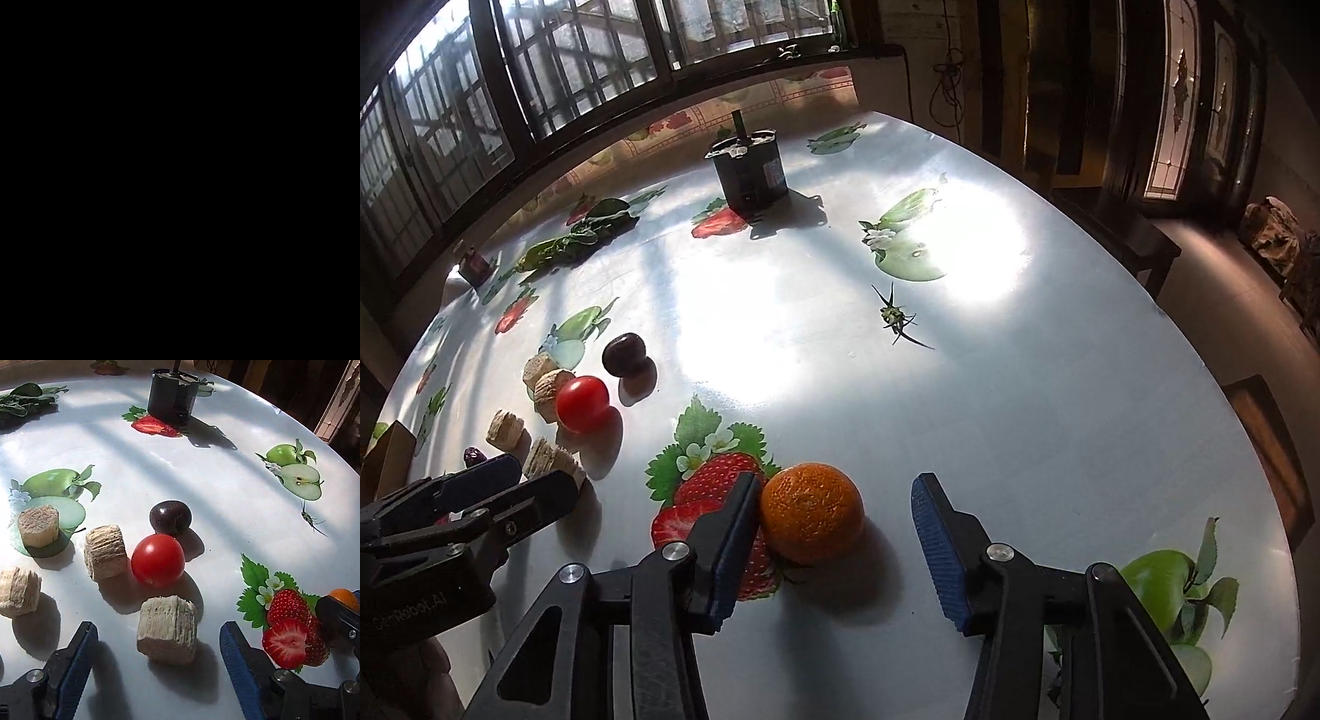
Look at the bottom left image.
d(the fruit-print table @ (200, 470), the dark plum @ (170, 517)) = 9.1 cm.
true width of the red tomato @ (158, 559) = 2.8 cm.
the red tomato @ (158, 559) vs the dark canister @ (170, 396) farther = The dark canister.
